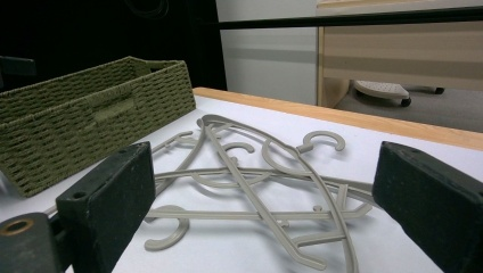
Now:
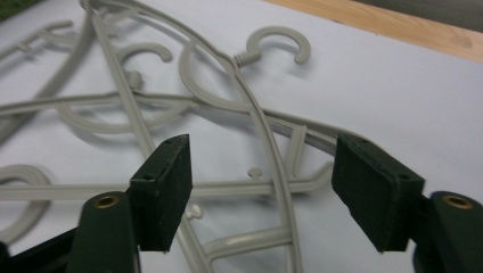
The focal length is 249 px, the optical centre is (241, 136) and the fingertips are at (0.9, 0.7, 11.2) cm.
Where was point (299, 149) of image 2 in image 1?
[344, 197]
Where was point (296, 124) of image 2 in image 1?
[341, 184]
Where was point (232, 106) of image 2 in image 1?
[299, 173]
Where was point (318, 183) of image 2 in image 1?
[359, 213]
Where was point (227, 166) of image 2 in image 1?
[297, 208]
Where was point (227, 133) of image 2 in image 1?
[295, 191]
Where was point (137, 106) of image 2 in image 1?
[240, 173]
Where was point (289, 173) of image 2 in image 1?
[340, 208]
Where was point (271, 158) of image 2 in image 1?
[328, 199]
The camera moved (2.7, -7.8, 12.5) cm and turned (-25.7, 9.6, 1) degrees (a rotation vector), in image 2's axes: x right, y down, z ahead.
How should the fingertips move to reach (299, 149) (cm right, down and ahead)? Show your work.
Same point in image 1: (344, 197)
Lens distortion: small
Corrected for the turn = (344, 197) rotated by (25.7, -9.6, -1) degrees = (297, 82)
Disparity in y = 82 − 149 = -67 px
Pixels from centre = 82 − 136 = -54 px
Depth = (focal length × move down − pixels from centre × move ahead) / disparity = (249 × (-7.8) − (-54) × 12.5) / (-67) = (-1942.2 − (-675)) / (-67) = -1267.2 / (-67) = 18.9 cm
Right of the camera = (x − centre x) × depth / focal length = (299 − 241) × 18.9 / 249 = 4.4 cm
Down from the camera = (y − centre y) × depth / focal length = (149 − 136) × 18.9 / 249 = 1.0 cm
From the fingertips = (right, down, depth) − fingertips = (4.4, 1.0, 18.9) − (0.9, 0.7, 11.2) = (3.5, 0.3, 7.7) cm
If I closed now, would that point be between the fingertips? no
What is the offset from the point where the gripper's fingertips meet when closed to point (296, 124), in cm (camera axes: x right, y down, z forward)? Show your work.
Same point in image 1: (341, 184)
Lens distortion: small
Corrected for the turn = (341, 184) rotated by (25.7, -9.6, -1) degrees = (296, 69)
Disparity in y = 69 − 124 = -55 px
Pixels from centre = 69 − 136 = -67 px
Depth = (focal length × move down − pixels from centre × move ahead) / disparity = (249 × (-7.8) − (-67) × 12.5) / (-55) = (-1942.2 − (-837.5)) / (-55) = -1104.7 / (-55) = 20.1 cm
Right of the camera = (x − centre x) × depth / focal length = (296 − 241) × 20.1 / 249 = 4.4 cm
Down from the camera = (y − centre y) × depth / focal length = (124 − 136) × 20.1 / 249 = -1.0 cm
From the fingertips = (right, down, depth) − fingertips = (4.4, -1.0, 20.1) − (0.9, 0.7, 11.2) = (3.5, -1.7, 8.9) cm
If I closed now, would that point be between the fingertips? no
